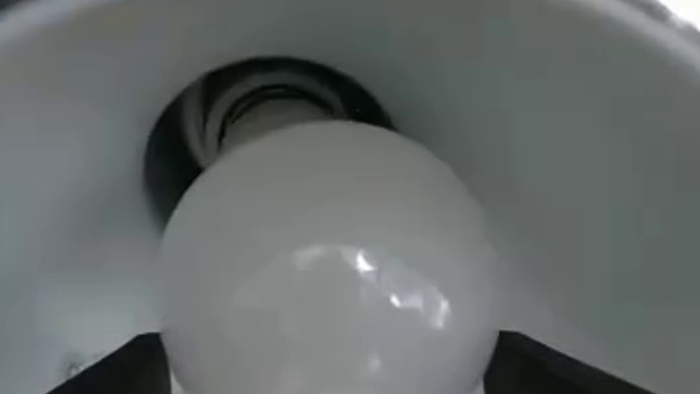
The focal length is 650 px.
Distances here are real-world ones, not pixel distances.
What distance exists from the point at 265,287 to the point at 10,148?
51 mm

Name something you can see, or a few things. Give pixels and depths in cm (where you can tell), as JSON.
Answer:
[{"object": "shade", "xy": [62, 168]}, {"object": "socket", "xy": [261, 98]}, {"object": "lightbulb", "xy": [325, 307], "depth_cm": 8.8}]

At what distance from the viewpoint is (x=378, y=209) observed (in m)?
0.09

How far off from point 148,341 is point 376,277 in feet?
0.12

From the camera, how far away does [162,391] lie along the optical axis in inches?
3.64

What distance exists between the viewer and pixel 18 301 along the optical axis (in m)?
0.12

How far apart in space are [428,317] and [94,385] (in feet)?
0.15

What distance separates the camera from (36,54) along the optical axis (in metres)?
0.09

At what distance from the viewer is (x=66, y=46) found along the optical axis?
0.09 meters

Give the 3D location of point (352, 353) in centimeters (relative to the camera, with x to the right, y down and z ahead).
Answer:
(0.0, 2.2, 8.9)

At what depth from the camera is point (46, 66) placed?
9.1 centimetres

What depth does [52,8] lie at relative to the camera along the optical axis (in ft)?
0.25

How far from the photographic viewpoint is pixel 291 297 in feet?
0.29

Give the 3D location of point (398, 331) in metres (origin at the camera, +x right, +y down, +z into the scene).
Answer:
(0.006, 0.019, 0.089)
